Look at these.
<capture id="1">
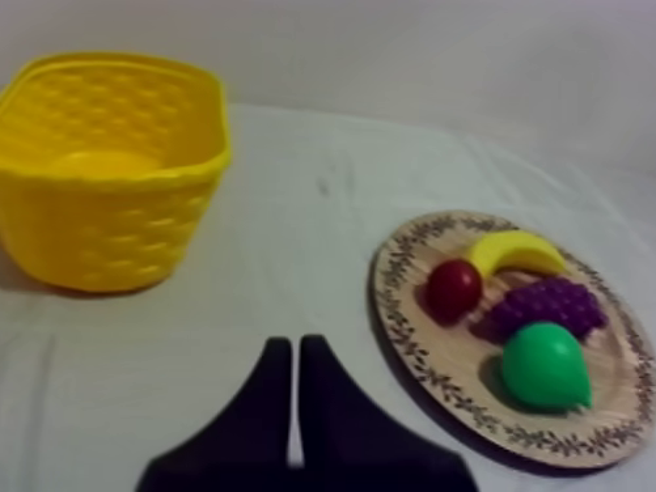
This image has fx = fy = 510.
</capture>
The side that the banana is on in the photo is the right.
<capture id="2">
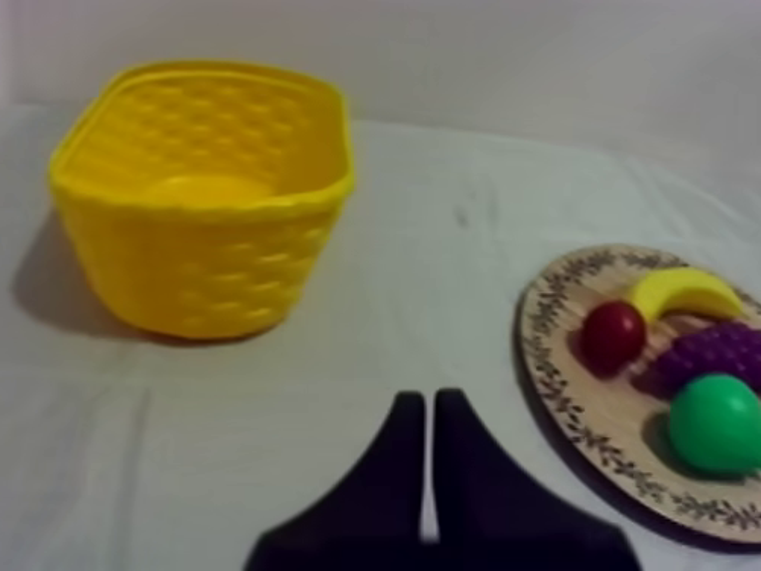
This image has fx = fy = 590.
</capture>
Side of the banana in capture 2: right.
